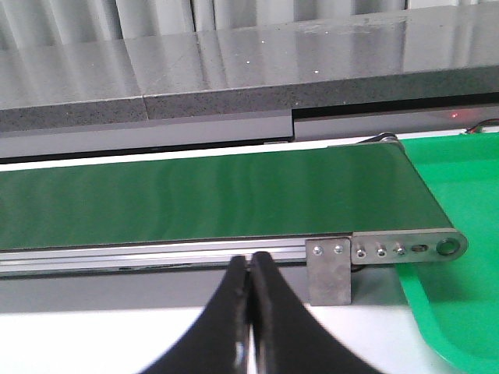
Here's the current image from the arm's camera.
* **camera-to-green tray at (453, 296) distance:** 0.31 metres
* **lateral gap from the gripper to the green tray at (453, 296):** right: 0.16 metres
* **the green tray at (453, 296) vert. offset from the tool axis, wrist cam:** down: 0.13 metres
